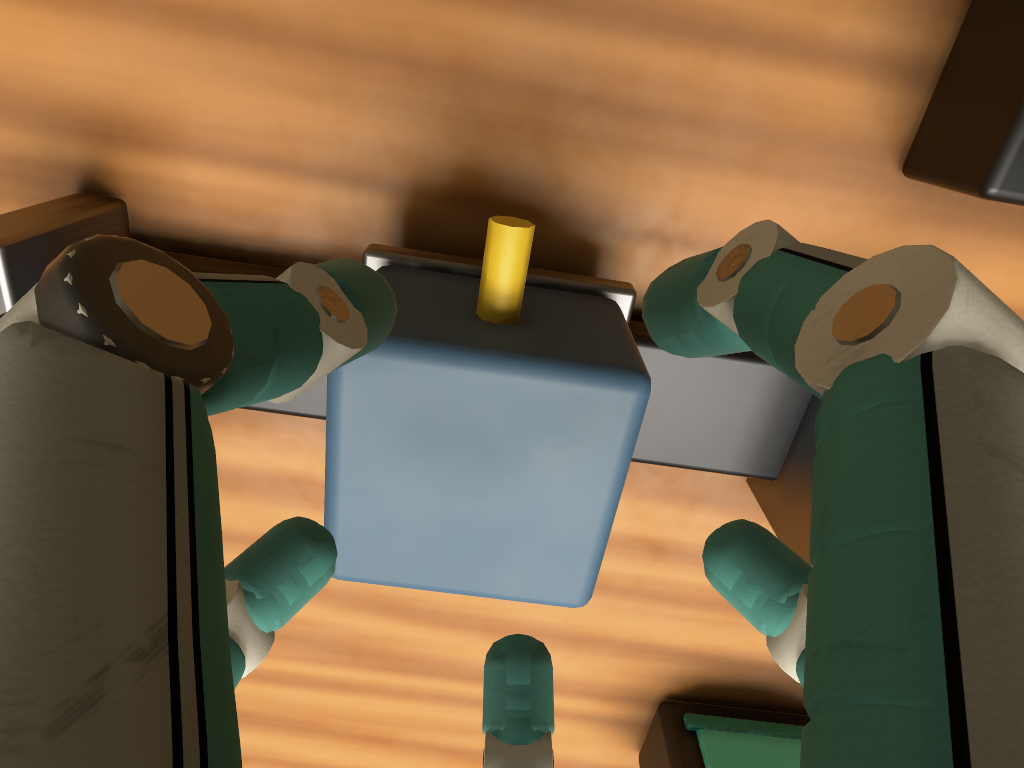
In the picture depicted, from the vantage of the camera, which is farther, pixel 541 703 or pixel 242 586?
pixel 541 703

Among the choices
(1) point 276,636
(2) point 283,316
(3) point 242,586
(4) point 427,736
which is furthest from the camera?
(4) point 427,736

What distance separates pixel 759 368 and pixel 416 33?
0.213m

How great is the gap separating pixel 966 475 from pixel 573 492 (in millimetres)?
179

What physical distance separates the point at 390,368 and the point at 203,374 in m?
0.140

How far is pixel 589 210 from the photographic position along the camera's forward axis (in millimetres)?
291

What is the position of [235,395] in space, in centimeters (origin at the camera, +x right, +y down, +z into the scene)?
(-3.3, 0.1, 7.5)

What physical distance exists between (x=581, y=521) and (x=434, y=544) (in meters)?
0.056

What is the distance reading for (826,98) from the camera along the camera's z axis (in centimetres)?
26.9

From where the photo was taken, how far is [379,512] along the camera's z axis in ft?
0.748

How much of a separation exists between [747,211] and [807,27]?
76 millimetres

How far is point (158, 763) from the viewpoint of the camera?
0.126 ft

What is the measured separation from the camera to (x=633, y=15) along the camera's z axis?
256mm

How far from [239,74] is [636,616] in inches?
14.80

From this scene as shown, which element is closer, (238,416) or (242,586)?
(242,586)

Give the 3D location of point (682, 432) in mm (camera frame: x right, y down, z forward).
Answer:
(86, 24, 313)

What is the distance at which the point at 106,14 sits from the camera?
25.7cm

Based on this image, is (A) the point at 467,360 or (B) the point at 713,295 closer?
(B) the point at 713,295

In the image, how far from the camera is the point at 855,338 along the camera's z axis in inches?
2.43

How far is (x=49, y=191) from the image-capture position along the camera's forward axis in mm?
289

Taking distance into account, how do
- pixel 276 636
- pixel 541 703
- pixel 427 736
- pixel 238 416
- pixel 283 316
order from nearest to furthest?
pixel 283 316
pixel 541 703
pixel 238 416
pixel 276 636
pixel 427 736

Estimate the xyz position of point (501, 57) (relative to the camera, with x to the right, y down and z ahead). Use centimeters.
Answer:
(-0.4, -13.8, 26.3)

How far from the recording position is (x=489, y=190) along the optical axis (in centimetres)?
28.7
